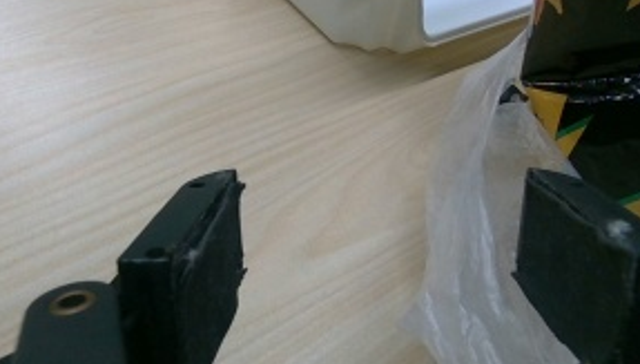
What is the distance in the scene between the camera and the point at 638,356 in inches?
2.69

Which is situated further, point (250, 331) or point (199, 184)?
point (250, 331)

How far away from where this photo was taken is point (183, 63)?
0.892 feet

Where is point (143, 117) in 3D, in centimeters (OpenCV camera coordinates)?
(-8.7, -3.2, 24.2)

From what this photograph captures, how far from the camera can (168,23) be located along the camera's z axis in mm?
295

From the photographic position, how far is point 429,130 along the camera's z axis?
25.9 cm

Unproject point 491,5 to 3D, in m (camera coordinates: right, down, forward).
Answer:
(0.129, -0.132, 0.353)

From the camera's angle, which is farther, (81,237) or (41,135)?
(41,135)

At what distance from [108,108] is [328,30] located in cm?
13.2

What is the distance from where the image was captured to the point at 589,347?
3.00 inches

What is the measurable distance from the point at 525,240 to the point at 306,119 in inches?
6.72

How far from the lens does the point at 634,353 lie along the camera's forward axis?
68 mm

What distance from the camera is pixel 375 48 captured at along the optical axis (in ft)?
0.959

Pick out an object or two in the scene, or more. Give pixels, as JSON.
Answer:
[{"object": "plastic bag", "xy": [473, 269]}]

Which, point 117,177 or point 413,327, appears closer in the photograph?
point 413,327

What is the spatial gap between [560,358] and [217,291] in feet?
0.460

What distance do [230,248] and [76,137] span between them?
169mm

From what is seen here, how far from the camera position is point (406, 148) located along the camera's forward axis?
0.248 m
